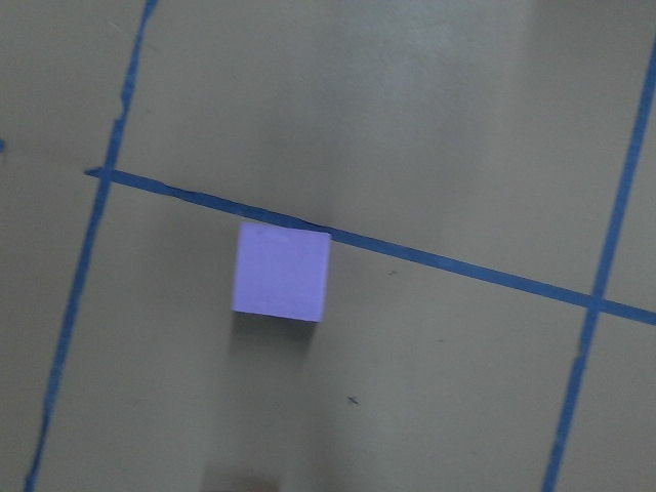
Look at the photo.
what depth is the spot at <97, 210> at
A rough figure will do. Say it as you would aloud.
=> thirty-eight centimetres
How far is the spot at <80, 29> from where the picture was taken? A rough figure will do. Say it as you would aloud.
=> thirty-eight centimetres
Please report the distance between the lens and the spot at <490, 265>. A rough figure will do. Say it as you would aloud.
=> thirty-eight centimetres
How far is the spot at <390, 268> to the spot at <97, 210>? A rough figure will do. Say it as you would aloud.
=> twenty-four centimetres
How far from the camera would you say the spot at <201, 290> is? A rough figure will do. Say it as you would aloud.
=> thirty-eight centimetres
